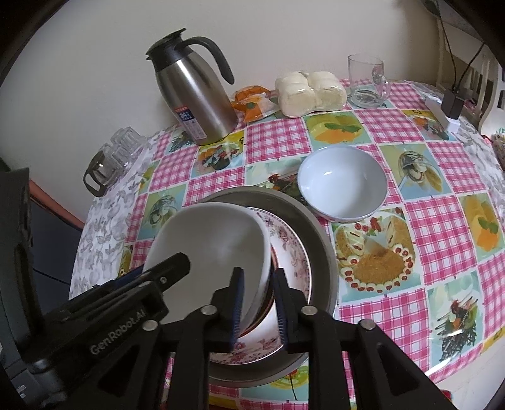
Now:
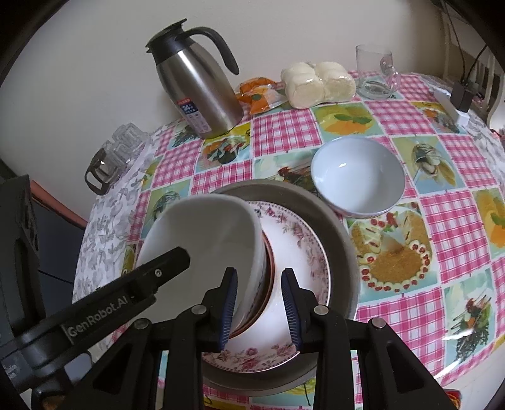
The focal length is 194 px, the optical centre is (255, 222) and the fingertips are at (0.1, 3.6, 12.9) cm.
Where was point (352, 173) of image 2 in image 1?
[337, 180]
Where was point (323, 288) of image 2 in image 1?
[305, 287]
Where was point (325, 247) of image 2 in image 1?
[307, 249]
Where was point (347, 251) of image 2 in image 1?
[328, 254]
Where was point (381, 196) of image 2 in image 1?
[364, 202]
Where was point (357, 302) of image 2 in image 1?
[338, 301]
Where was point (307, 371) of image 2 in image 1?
[289, 364]
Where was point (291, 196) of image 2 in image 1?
[278, 203]
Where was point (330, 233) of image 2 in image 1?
[312, 238]
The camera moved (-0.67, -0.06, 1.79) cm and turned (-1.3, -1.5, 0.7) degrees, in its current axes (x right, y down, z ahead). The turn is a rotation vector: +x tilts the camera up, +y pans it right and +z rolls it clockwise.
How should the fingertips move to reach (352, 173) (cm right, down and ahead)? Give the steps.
Match in image 1: (337, 180)
Lens distortion: too large to triangulate
Depth: about 22.6 cm
Right of the camera: about 12.6 cm
Down from the camera: about -6.4 cm
Offset = (right, down, depth) - fingertips = (12.6, -6.4, 22.6) - (0.1, 3.6, 12.9) = (12.5, -10.0, 9.7) cm
Would the fingertips close on that exact spot? no
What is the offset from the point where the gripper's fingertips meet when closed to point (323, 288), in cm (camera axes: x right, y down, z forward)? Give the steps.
Match in image 1: (305, 287)
Lens distortion: too large to triangulate
Depth: about 15.4 cm
Right of the camera: about 5.8 cm
Down from the camera: about 5.7 cm
Offset = (right, down, depth) - fingertips = (5.8, 5.7, 15.4) - (0.1, 3.6, 12.9) = (5.7, 2.1, 2.5) cm
Would the fingertips close on that exact spot? no
